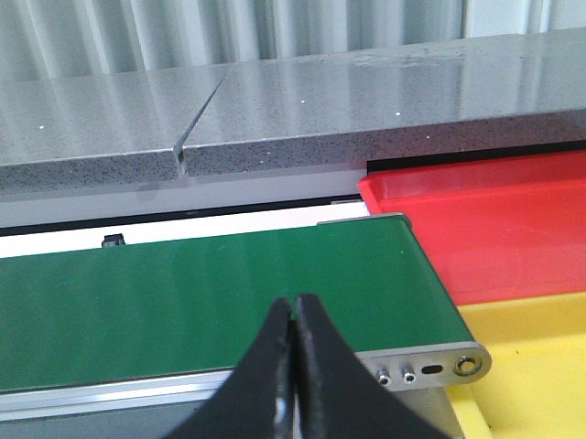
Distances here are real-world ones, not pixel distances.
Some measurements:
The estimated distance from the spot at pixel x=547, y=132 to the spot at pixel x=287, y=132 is 29.7cm.
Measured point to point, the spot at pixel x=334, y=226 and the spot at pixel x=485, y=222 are 21.0cm apart.
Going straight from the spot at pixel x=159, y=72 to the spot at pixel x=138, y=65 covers 11.3cm.
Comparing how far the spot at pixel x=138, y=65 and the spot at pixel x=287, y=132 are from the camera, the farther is the spot at pixel x=138, y=65.
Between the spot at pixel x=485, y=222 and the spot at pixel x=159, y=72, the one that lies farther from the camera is the spot at pixel x=159, y=72.
